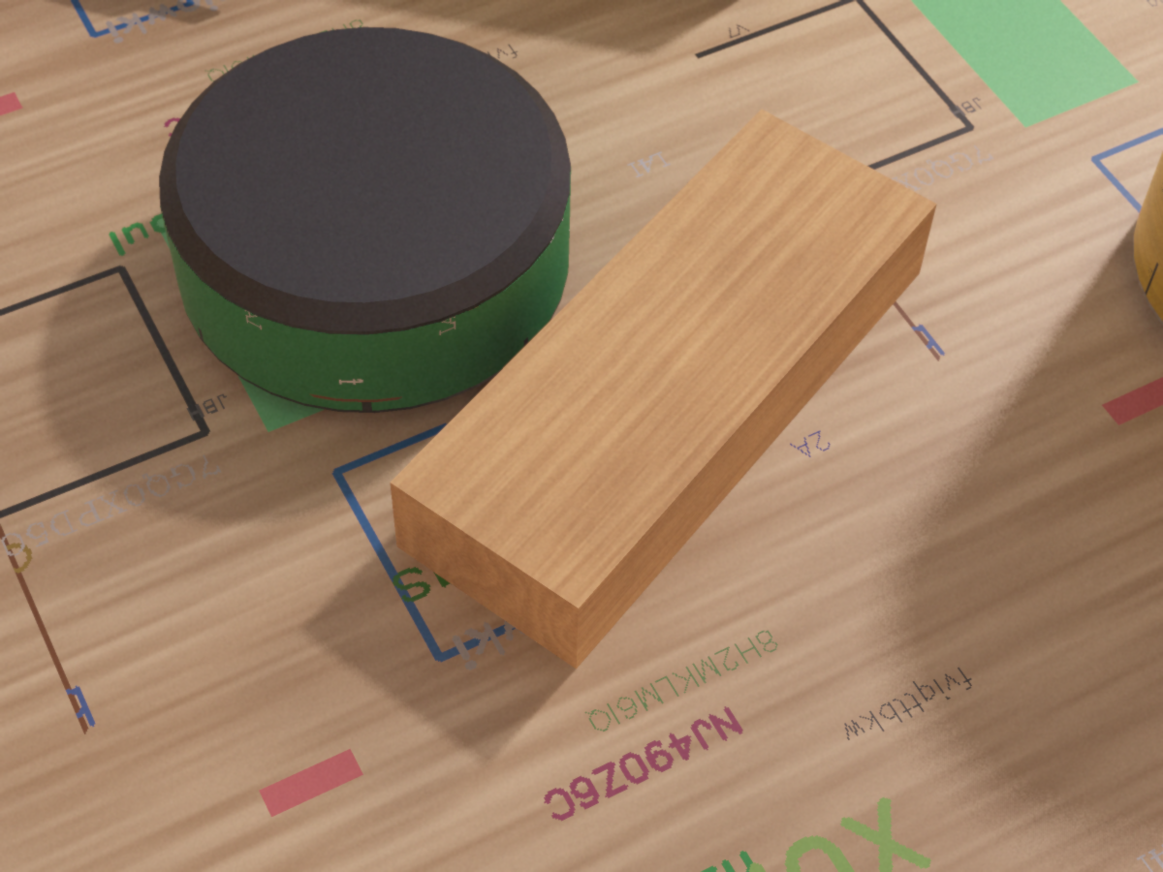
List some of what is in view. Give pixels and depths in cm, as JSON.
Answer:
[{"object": "block", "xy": [660, 385], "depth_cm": 38.8}]

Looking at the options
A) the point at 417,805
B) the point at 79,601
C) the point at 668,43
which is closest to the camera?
the point at 417,805

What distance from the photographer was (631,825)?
0.359m

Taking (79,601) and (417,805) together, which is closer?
(417,805)

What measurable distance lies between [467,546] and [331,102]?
0.105 meters

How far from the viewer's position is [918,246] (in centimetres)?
42.3

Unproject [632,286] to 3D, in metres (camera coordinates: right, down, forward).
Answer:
(0.010, -0.031, 0.403)

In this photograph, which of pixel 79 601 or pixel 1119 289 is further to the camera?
pixel 1119 289

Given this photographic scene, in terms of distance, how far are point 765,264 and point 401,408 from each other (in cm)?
8.1

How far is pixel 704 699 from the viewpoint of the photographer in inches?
14.74

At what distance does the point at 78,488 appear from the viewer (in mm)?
399

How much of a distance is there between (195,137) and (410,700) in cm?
12.6

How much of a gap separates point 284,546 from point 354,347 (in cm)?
4.2

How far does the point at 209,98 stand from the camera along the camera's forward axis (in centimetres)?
41.4

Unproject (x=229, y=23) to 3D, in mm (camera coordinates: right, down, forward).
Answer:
(-85, -100, 477)

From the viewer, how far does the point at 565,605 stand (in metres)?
0.361

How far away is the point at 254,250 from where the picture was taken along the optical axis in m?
0.390

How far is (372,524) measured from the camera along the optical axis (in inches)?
15.57
